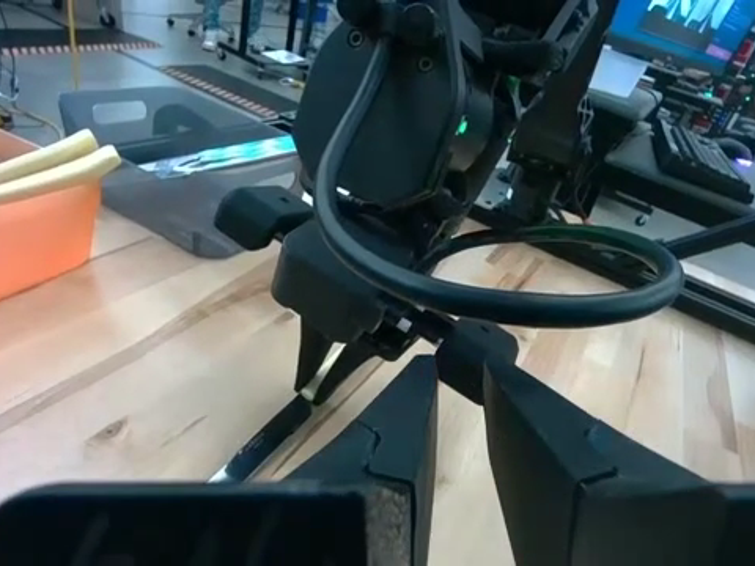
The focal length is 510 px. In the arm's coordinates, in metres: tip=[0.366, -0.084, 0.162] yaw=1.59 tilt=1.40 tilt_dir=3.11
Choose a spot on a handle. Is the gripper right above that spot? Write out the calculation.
Handle: at (81, 172)
Spot straight below the gripper: (461, 376)
Error right in the image: about -0.216 m
Error up in the image: about 0.249 m
Image right, in the arm's axes = (cos(yaw), sin(yaw)) = (cos(1.59), sin(1.59)) = (-0.019, 1.000)
Image up, in the arm's axes = (-sin(yaw), cos(yaw)) = (-1.000, -0.019)
Move = error right * image right + error up * image up = -0.216 * (-0.019, 1.000) + 0.249 * (-1.000, -0.019) = (-0.245, -0.221) m
New position = tip + move = (0.366, -0.084) + (-0.245, -0.221) = (0.121, -0.305) m
Length of the move = sqrt((-0.245)^2 + (-0.221)^2) = 0.330 m
Lined up (within 0.02 m)? 0.330 >= 0.02, so no
